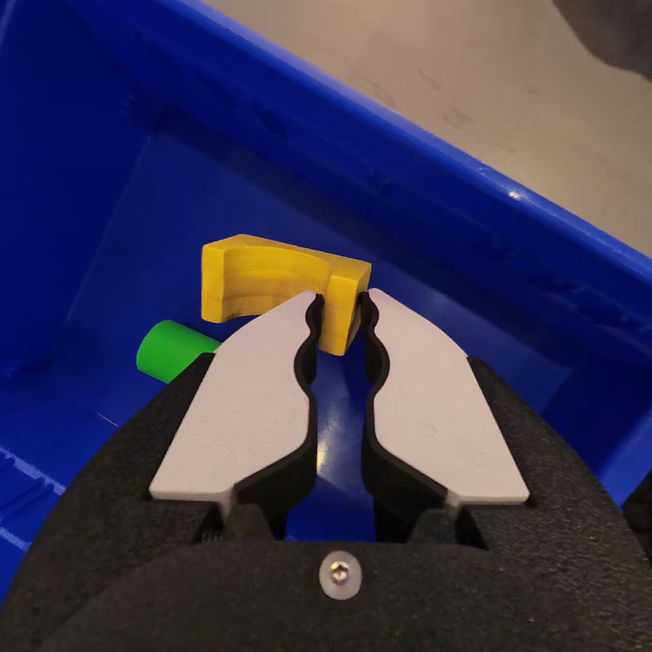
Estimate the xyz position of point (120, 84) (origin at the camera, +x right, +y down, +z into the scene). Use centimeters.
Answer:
(-9.4, -11.2, 17.3)

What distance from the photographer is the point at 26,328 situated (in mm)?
209

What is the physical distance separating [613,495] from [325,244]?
6.66 inches

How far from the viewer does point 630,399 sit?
148 millimetres

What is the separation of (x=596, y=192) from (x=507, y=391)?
15.1cm

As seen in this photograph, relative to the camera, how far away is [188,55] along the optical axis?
119mm

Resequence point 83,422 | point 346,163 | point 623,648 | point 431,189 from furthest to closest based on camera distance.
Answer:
point 83,422
point 346,163
point 431,189
point 623,648

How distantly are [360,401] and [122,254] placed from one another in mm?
160

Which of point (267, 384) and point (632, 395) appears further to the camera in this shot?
point (632, 395)

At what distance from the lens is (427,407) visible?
0.080m

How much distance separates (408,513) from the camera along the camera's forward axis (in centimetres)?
7.2

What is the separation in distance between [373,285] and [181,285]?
0.109 meters

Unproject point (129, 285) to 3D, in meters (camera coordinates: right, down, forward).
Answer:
(-0.113, -0.024, 0.219)

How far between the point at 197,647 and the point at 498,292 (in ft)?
0.567

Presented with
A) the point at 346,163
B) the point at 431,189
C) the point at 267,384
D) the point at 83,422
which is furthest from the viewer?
the point at 83,422

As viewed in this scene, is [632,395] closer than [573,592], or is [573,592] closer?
[573,592]

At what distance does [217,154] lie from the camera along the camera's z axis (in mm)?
200

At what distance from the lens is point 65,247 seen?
200mm

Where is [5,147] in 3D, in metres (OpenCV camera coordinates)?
(-0.126, -0.071, 0.151)

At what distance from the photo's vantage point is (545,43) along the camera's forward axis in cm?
16.6

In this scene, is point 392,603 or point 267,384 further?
point 267,384

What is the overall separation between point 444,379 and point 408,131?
6.2 centimetres

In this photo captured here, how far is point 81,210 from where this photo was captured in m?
0.195
